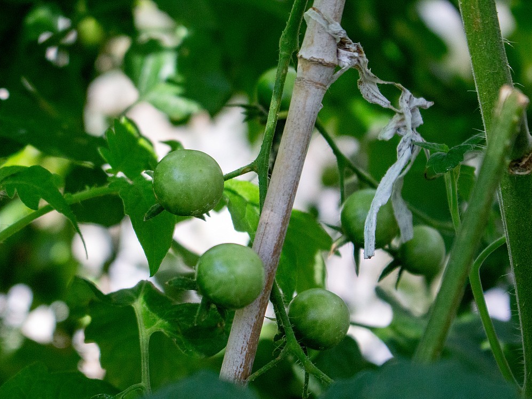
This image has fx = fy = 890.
1. Edge to edge, how wide is the green tomato at 187,182?
Probably around 2.6 cm.
2. Tell me how far into the scene the white dried plastic strip at 389,131 sits, measured from the camera.
Maybe 35.5 cm.
3. how far away is the hairy stem at 471,224 from the camera in this shot
Depth: 26.7 cm.
